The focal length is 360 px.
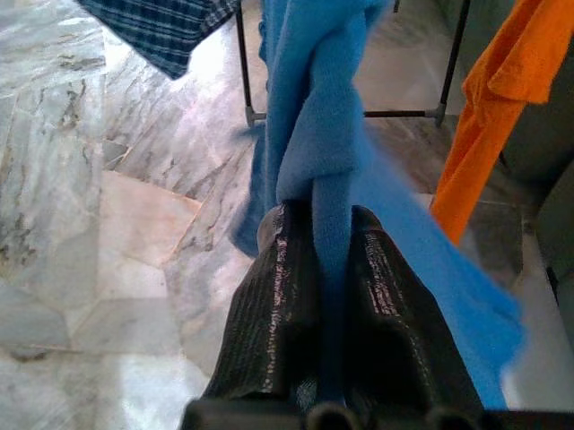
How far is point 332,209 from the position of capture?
7.1cm

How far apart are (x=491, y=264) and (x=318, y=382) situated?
0.887 metres

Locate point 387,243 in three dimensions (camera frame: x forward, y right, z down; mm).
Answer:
(70, 19, 7)

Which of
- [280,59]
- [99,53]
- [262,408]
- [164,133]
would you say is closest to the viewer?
[262,408]

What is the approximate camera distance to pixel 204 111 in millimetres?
1109

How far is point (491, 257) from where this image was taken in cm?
82.9

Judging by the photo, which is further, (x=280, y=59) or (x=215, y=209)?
(x=215, y=209)

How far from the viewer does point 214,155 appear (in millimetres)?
1017

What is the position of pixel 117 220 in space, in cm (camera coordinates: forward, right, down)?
(92.2, -42.5, 2.9)

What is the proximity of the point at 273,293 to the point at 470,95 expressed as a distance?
424mm

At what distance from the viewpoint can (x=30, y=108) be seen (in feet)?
3.803

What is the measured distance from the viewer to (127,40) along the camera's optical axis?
0.384 metres

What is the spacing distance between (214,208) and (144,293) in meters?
0.259

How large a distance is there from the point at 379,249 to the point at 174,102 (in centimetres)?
118.0

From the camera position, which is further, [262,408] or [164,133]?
[164,133]

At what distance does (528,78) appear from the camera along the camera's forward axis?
319 millimetres

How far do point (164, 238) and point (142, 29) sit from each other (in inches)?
23.15

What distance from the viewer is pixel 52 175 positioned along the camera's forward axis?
1.012 metres

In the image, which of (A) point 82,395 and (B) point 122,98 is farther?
(B) point 122,98

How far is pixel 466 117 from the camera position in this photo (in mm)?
416

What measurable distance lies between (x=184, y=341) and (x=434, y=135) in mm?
823

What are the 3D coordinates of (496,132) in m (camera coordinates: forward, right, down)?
(0.363, 0.209, -0.077)

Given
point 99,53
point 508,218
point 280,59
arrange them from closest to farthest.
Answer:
point 280,59 → point 508,218 → point 99,53
